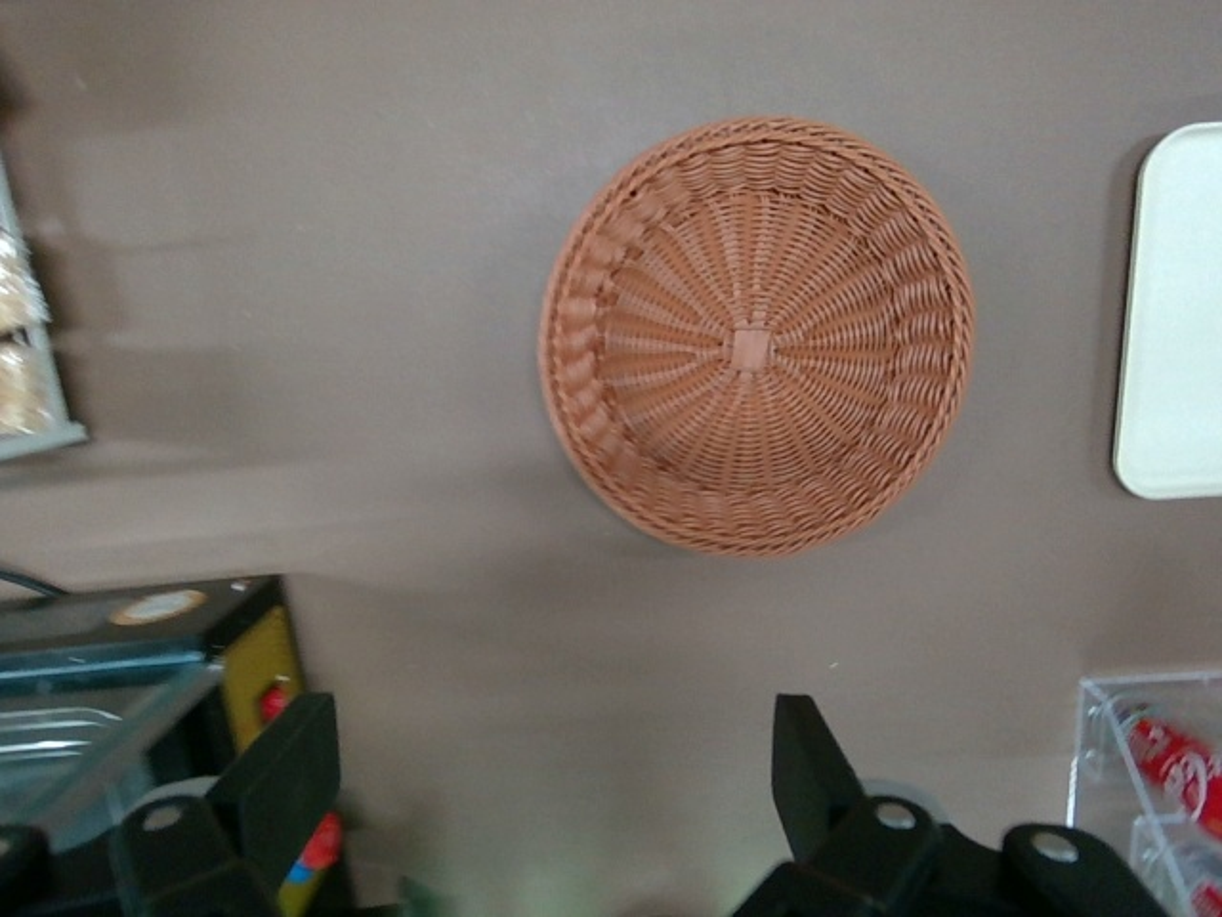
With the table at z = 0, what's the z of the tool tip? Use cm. approx. 41.4 cm
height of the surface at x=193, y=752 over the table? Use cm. approx. 13.6 cm
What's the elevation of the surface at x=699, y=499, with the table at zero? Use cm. approx. 2.6 cm
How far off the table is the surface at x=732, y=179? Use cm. approx. 2.8 cm
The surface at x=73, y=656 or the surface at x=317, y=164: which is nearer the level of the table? the surface at x=317, y=164
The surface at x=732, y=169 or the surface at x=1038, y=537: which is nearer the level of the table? the surface at x=1038, y=537
